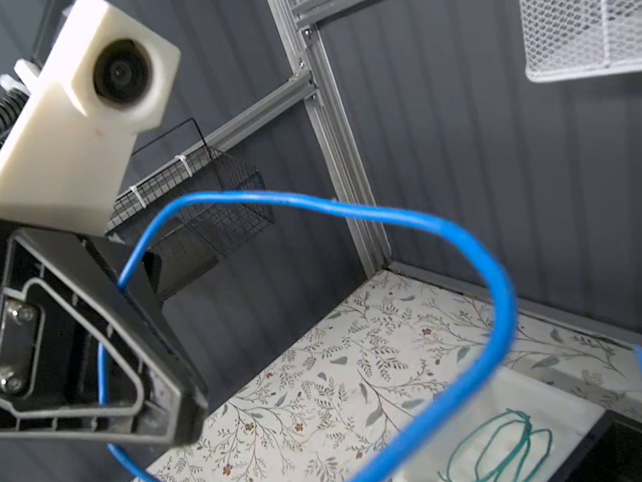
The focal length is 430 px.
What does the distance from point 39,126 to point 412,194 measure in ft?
2.38

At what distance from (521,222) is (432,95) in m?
0.21

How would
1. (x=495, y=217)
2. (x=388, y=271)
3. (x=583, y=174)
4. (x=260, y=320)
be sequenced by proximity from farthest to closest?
1. (x=388, y=271)
2. (x=260, y=320)
3. (x=495, y=217)
4. (x=583, y=174)

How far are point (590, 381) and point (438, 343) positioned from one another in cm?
18.4

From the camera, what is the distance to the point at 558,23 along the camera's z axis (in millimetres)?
376

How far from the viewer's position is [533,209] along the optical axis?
650 millimetres

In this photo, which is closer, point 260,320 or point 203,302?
point 203,302

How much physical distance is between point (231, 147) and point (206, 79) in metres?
0.11

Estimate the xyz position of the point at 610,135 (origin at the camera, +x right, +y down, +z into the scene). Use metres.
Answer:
(0.290, -0.097, 0.534)

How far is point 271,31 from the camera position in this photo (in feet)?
2.44

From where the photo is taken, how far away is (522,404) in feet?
1.66

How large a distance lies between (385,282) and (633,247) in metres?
0.38

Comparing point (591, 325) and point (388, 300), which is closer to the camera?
point (591, 325)

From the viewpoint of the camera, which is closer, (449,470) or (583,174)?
(449,470)

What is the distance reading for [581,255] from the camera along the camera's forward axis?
63.4cm

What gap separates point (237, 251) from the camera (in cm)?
76.8

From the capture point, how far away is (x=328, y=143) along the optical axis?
833 mm

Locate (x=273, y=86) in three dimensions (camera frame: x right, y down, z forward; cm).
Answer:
(-9.0, -24.5, 76.1)

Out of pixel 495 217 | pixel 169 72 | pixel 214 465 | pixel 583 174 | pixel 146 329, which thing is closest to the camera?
pixel 146 329

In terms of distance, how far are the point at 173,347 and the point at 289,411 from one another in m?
0.62

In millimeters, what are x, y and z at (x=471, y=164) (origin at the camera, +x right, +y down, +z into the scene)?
(202, -97, 681)

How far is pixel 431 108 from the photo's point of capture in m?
0.68

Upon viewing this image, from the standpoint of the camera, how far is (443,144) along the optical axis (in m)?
0.70
